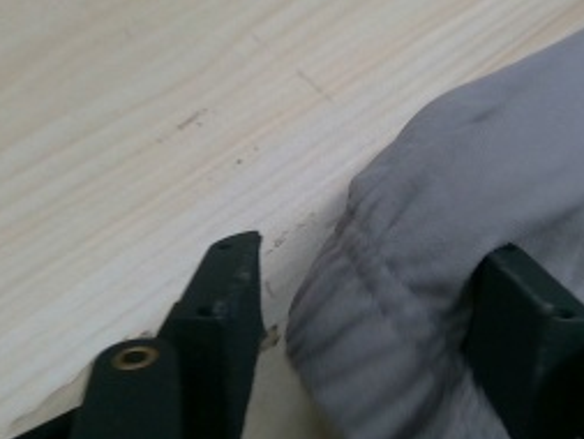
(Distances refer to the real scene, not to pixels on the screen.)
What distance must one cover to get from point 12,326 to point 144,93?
0.094 meters

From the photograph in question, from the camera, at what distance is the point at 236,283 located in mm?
85

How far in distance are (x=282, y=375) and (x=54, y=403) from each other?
2.57 inches

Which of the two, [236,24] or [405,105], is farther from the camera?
[236,24]

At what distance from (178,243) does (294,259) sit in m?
0.038

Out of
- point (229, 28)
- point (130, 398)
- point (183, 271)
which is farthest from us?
point (229, 28)

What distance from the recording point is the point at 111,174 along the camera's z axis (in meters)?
0.178

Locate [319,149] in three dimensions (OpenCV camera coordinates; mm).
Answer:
(10, -25, 176)

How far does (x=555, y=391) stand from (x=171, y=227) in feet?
0.412

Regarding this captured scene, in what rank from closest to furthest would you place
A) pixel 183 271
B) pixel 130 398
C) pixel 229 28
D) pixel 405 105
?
pixel 130 398, pixel 183 271, pixel 405 105, pixel 229 28

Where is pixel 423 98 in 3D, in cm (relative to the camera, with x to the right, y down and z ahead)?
(4.9, -4.4, 18.4)

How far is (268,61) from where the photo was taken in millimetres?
197

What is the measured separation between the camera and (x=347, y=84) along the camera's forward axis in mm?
189

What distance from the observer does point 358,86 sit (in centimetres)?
18.8

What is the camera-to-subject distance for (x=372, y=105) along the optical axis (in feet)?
0.603

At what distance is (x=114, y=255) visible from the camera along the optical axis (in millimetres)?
163

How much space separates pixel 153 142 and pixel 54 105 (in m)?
0.044

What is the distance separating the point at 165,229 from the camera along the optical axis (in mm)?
166

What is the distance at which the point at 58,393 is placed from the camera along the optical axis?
0.473ft

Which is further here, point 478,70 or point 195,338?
point 478,70

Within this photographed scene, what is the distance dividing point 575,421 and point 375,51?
157 mm

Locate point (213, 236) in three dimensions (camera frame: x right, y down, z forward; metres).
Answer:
(-0.025, 0.006, 0.164)
